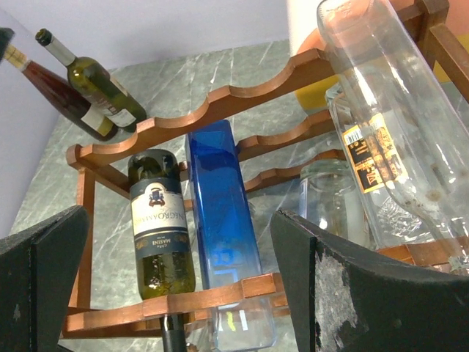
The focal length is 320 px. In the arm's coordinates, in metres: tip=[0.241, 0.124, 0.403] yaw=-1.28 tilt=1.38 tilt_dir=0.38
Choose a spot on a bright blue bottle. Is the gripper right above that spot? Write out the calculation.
Bright blue bottle: pixel (244, 328)
Going straight down, the gripper lands at: (305, 302)
Error right in the picture: about -0.039 m
Error up in the picture: about -0.039 m
Picture right, in the arm's axes = (cos(yaw), sin(yaw)) = (cos(-1.28), sin(-1.28)) = (0.287, -0.958)
Picture up, in the arm's axes = (-sin(yaw), cos(yaw)) = (0.958, 0.287)
Move = error right * picture right + error up * picture up = -0.039 * (0.287, -0.958) + (-0.039) * (0.958, 0.287) = (-0.049, 0.026) m
New position = tip + move = (0.241, 0.124) + (-0.049, 0.026) = (0.192, 0.150) m
Distance to move = sqrt((-0.049)^2 + 0.026^2) = 0.055 m
Lined up (within 0.02 m)? 0.055 >= 0.02, so no
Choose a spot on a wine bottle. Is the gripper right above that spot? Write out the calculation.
Wine bottle: pixel (165, 264)
Going straight down, the gripper lands at: (305, 302)
Error right in the picture: about -0.134 m
Error up in the picture: about 0.032 m
Picture right, in the arm's axes = (cos(yaw), sin(yaw)) = (cos(-1.28), sin(-1.28)) = (0.287, -0.958)
Picture up, in the arm's axes = (-sin(yaw), cos(yaw)) = (0.958, 0.287)
Move = error right * picture right + error up * picture up = -0.134 * (0.287, -0.958) + 0.032 * (0.958, 0.287) = (-0.008, 0.138) m
New position = tip + move = (0.241, 0.124) + (-0.008, 0.138) = (0.233, 0.262) m
Distance to move = sqrt((-0.008)^2 + 0.138^2) = 0.138 m
Lined up (within 0.02 m)? 0.138 >= 0.02, so no
